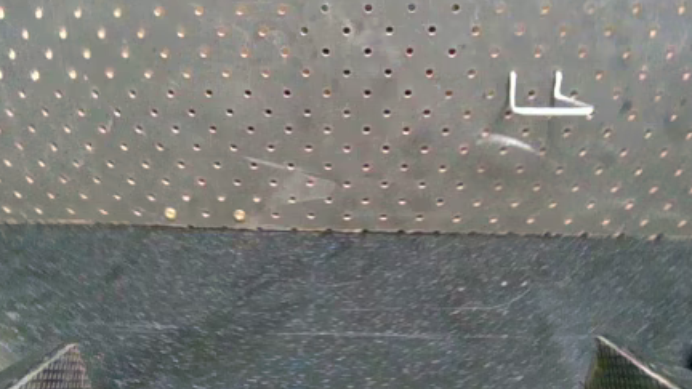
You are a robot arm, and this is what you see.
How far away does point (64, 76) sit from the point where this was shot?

From the viewpoint of this photo, point (64, 76) is 33 cm away.

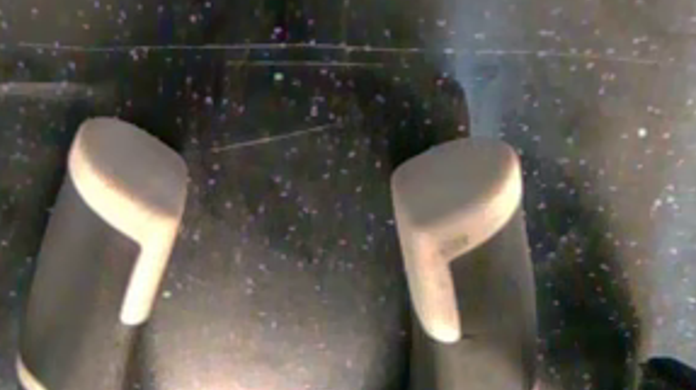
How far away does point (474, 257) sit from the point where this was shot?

From the viewpoint of this photo, point (474, 257) is 8 cm away.

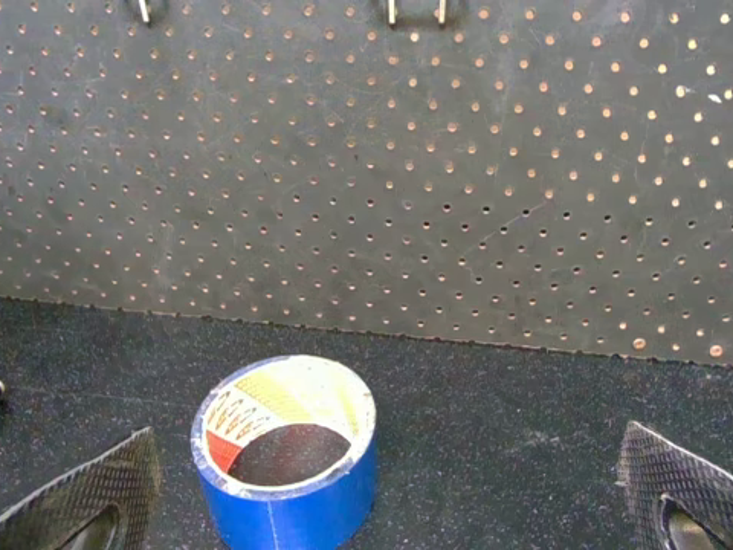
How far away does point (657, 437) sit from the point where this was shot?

From the viewpoint of this photo, point (657, 437) is 9 cm away.

